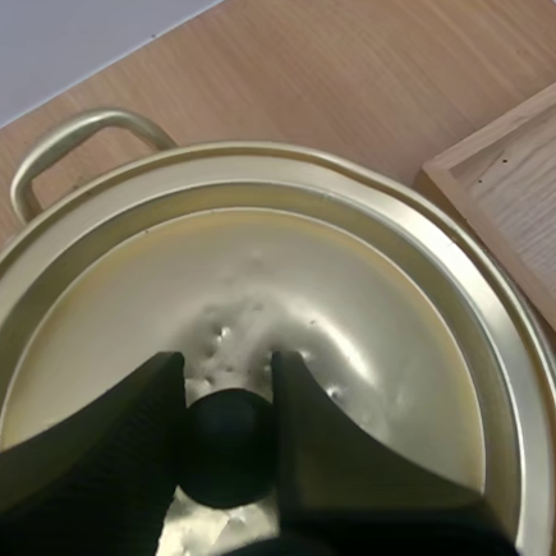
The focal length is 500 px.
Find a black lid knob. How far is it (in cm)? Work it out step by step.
Pixel: (230, 444)
Edge pixels: (226, 389), (226, 509)
Size in pixels = 509 − 389 = 120 px
True size ≈ 2.6 cm
Distance from the camera = focal length × true size / size in pixels = 500 × 2.6 / 120 = 10.8 cm
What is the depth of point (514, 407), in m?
0.132
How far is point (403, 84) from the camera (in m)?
0.247
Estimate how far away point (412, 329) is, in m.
0.140
